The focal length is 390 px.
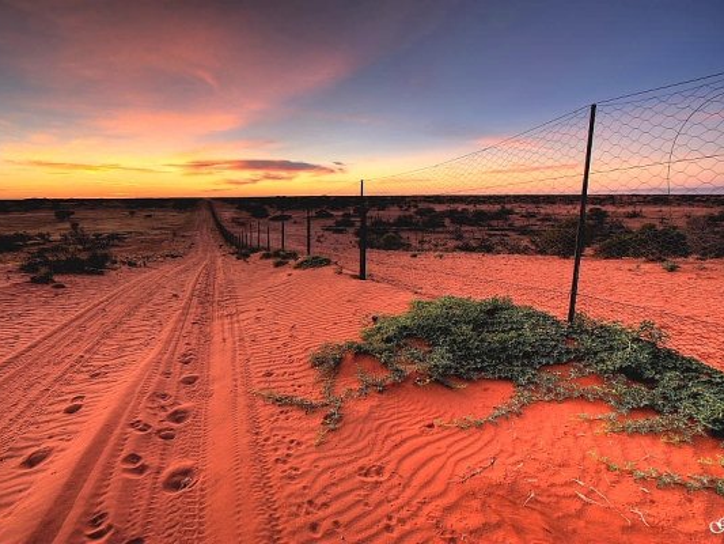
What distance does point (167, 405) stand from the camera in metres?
5.43

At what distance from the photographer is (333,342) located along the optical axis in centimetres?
752

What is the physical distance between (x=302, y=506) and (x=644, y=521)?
295 centimetres

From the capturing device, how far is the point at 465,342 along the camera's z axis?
21.1ft

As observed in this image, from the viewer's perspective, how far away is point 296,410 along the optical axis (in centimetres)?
532

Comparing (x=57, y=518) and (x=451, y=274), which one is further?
(x=451, y=274)

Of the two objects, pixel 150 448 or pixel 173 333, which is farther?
pixel 173 333

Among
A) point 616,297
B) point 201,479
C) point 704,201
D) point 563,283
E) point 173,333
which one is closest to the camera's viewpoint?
point 201,479

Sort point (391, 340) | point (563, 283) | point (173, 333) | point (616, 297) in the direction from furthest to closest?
1. point (563, 283)
2. point (616, 297)
3. point (173, 333)
4. point (391, 340)

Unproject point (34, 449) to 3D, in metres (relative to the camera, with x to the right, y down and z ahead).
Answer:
(-3.90, 2.11, 4.51)

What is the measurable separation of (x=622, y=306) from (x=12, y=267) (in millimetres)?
23024

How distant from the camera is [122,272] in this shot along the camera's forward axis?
1654 cm

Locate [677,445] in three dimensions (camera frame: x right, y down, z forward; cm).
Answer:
(321, 176, 402)

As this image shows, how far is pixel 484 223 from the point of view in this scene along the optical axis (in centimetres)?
3729

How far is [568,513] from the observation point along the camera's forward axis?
3447mm

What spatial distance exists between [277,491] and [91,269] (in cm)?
1620

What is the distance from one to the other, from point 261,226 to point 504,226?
2596 centimetres

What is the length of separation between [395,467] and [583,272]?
13936mm

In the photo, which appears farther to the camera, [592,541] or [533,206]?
[533,206]

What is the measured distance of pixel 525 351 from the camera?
599cm

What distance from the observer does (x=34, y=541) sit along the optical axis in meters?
3.23

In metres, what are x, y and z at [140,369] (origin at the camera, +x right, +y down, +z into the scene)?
(-3.85, 1.69, 6.62)

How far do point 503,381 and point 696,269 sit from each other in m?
13.5
